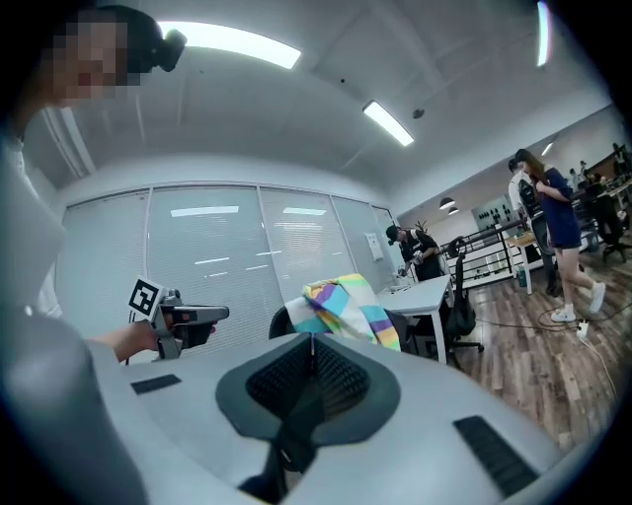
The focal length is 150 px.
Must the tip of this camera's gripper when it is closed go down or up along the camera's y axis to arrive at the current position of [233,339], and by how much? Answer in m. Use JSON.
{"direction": "down", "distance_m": 0.579}

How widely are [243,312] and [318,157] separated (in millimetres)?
2575

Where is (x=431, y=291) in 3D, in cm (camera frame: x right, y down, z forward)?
(110.7, 32.8, 121.2)

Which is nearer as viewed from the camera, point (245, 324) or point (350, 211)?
point (245, 324)

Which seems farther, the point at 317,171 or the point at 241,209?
the point at 317,171

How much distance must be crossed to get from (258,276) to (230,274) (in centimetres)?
23.3

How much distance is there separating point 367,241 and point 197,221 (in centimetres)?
222.9

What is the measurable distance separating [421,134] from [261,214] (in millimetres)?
3778

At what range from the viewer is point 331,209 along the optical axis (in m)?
2.045

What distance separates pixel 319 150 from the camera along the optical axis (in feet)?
7.830

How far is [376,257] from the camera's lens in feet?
7.626

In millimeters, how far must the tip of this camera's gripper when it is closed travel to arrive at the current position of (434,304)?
1228

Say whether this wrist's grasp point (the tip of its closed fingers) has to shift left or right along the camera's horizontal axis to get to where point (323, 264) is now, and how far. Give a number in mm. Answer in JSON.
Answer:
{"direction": "right", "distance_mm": 90}

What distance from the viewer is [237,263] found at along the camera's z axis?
3.838 feet

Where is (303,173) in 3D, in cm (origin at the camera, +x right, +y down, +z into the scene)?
(-17.8, -121.5, 197.5)

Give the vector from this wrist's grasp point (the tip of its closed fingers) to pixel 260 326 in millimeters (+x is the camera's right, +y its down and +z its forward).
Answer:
(-450, 518, 1013)

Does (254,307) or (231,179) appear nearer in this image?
(254,307)

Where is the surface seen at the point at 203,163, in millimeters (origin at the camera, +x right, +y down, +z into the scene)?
(-1189, -1002, 1207)

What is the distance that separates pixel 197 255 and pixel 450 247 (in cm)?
203.7

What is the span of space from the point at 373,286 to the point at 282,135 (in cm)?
278.6

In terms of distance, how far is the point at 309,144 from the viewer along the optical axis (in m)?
2.312

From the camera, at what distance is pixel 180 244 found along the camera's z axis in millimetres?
939

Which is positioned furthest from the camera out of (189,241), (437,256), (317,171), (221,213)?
(317,171)

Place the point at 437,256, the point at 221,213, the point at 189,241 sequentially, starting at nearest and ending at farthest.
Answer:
the point at 189,241, the point at 221,213, the point at 437,256

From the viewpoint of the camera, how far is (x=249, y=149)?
5.166 feet

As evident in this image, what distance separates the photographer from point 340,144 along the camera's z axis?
2.465 m

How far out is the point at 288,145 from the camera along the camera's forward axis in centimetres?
198.7
